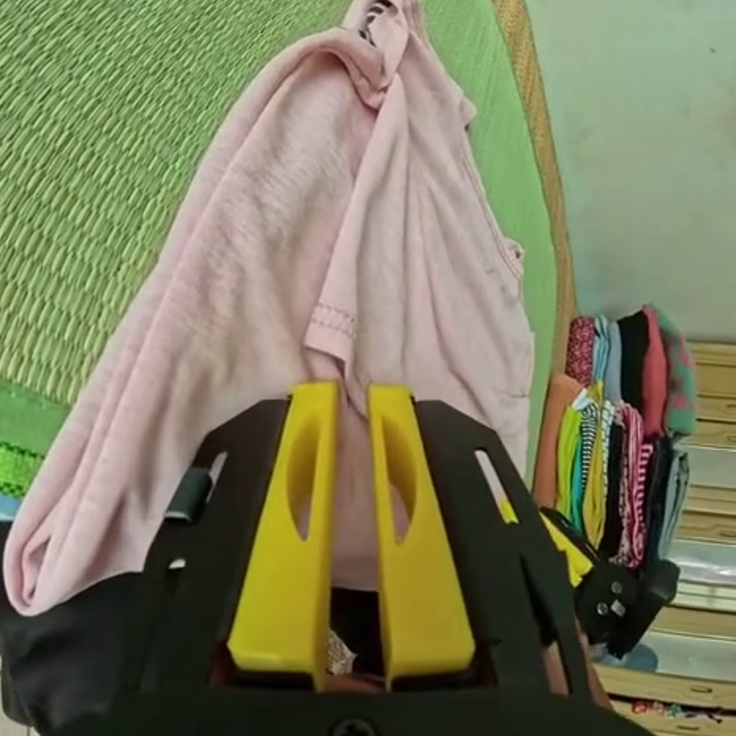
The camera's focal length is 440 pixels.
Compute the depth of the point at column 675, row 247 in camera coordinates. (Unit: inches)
65.7 in

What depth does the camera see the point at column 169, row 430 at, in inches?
6.1 in

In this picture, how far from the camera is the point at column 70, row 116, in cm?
13.4 cm

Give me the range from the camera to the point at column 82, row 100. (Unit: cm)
13.7 cm

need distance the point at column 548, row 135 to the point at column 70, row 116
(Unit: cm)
151.2 cm

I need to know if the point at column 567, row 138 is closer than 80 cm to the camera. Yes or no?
no

